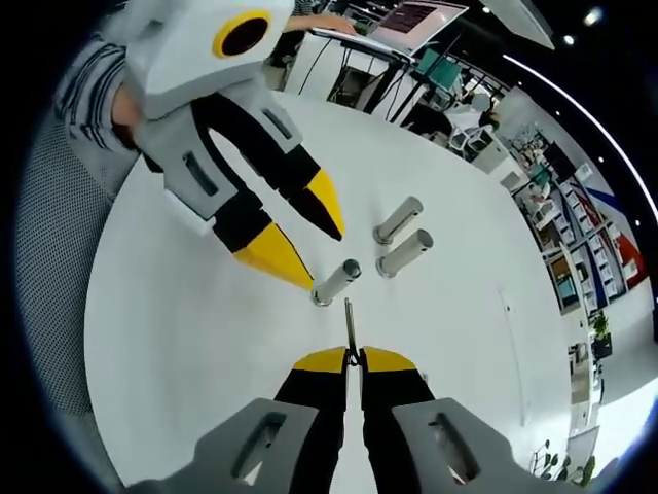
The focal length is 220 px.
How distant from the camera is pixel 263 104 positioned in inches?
4.09

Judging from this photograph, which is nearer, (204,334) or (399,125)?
(204,334)

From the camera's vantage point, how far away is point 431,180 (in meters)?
0.387

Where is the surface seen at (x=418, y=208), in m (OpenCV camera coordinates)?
(0.075, -0.042, 0.201)

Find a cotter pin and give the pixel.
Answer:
(350,327)

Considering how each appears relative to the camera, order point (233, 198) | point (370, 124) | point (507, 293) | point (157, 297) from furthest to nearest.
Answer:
point (370, 124), point (507, 293), point (157, 297), point (233, 198)

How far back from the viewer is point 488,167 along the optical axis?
2479mm

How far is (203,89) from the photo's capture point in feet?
0.220

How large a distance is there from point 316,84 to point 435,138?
133.1 centimetres

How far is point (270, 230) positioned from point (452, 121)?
2.474 metres

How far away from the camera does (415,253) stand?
189 mm

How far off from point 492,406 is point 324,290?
0.992 ft

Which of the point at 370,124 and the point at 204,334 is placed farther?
the point at 370,124

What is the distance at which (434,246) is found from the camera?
286 mm

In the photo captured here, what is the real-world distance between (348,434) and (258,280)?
0.151 meters

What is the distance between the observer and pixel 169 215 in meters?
0.156

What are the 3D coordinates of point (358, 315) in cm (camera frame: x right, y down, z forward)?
(1.5, 5.8, 19.1)

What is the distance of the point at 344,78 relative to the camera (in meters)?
1.693
